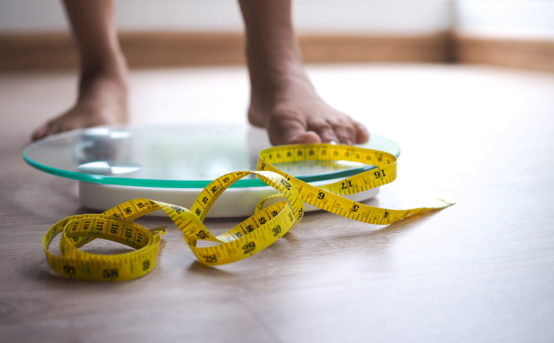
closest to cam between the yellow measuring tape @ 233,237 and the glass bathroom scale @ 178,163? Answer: The yellow measuring tape
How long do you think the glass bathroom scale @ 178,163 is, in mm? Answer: 293 mm
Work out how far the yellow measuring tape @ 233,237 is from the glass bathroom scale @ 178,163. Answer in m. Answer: 0.122 m
